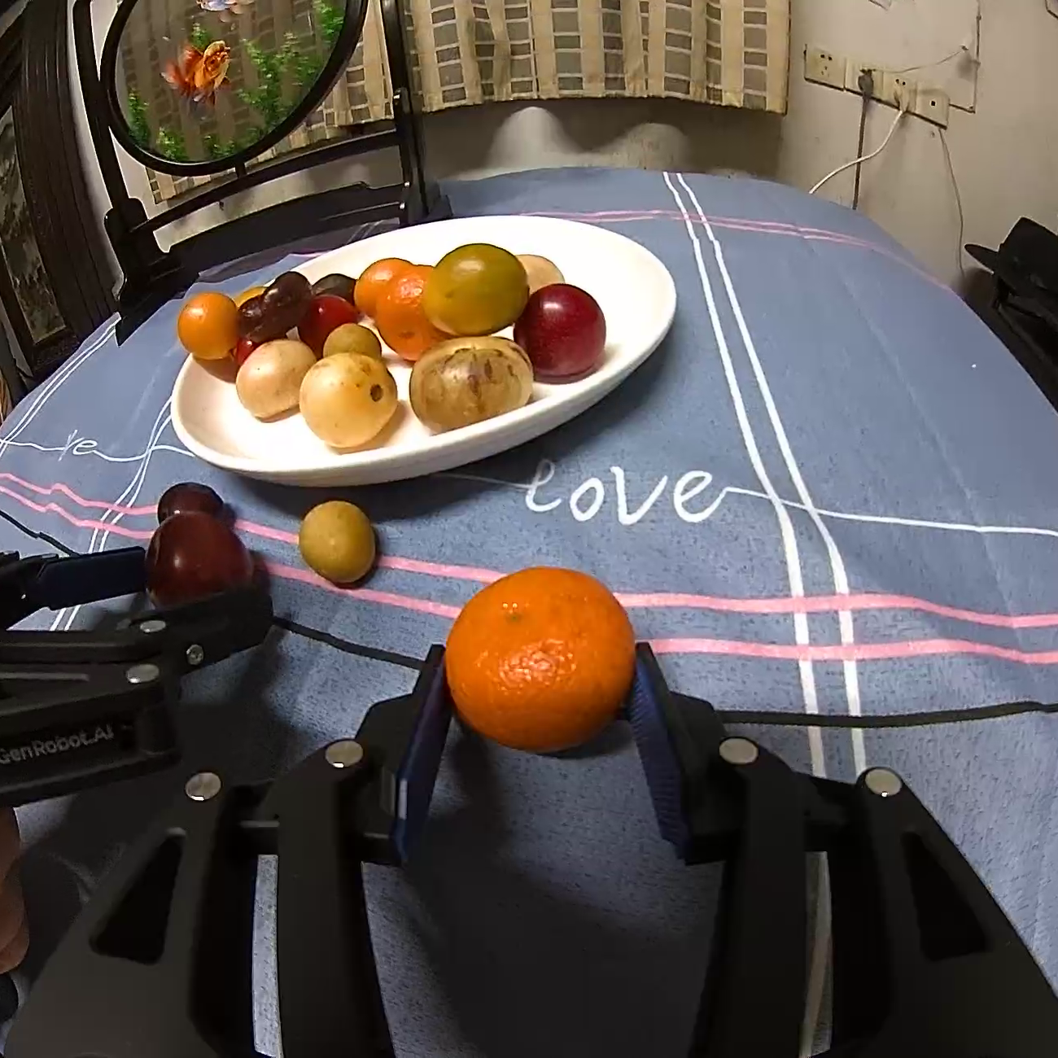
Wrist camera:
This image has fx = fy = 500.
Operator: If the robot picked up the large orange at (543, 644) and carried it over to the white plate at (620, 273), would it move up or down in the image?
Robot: up
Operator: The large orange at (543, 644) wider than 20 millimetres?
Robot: yes
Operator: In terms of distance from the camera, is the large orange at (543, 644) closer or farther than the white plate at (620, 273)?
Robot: closer
